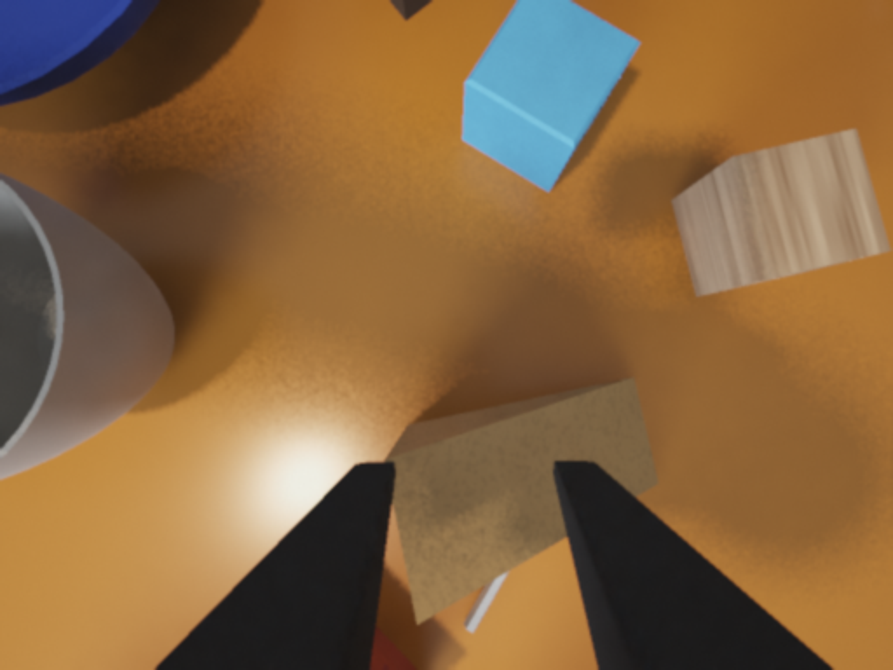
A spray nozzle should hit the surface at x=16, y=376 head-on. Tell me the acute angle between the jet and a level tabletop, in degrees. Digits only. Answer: 25
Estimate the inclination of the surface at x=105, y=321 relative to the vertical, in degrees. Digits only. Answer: 5
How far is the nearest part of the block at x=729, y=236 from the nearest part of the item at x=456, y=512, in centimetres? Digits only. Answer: 3.9
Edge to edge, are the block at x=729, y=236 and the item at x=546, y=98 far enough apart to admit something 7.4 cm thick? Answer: No
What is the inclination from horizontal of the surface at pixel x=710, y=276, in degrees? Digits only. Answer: 90
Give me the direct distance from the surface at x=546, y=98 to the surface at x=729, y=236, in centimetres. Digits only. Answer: 7.2
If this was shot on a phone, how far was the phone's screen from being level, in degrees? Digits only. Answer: 3
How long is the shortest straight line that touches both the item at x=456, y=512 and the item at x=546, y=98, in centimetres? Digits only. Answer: 7.5
